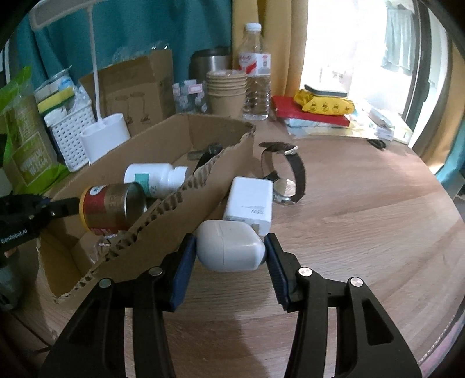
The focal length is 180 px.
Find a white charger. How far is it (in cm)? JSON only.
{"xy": [250, 200], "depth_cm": 17.6}
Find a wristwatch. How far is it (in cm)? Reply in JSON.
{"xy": [284, 174], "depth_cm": 24.3}
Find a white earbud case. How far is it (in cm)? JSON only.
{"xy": [230, 247], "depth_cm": 10.2}
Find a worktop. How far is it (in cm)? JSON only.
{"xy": [363, 232], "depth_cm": 16.8}
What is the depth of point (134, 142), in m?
0.201
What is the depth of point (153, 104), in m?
0.278
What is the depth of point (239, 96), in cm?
28.4
